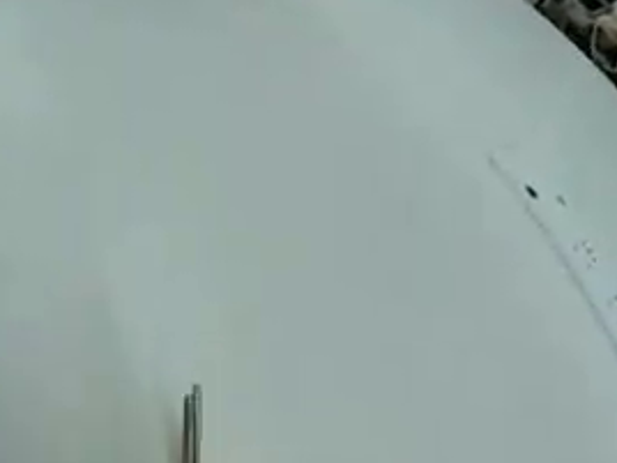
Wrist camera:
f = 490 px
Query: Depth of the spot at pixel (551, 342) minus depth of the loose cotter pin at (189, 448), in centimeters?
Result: 9.9 centimetres
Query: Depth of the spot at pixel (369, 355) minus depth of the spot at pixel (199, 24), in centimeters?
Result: -10.6 centimetres
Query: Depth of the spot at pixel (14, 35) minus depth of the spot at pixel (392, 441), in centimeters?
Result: 6.1 centimetres
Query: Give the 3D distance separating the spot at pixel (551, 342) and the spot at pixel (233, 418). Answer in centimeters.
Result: 17.5 centimetres
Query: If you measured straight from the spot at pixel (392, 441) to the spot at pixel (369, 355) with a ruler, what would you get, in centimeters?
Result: 3.3 centimetres
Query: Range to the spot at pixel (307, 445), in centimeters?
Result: 14.8 centimetres
